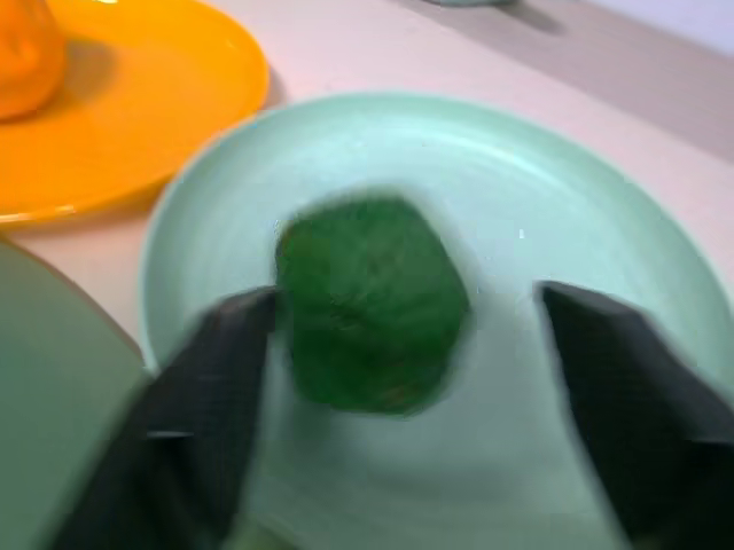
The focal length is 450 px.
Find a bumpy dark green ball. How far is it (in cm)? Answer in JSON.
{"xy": [372, 300], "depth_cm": 10.3}
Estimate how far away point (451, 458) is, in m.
0.127
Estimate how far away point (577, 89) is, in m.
0.314
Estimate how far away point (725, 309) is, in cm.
15.9
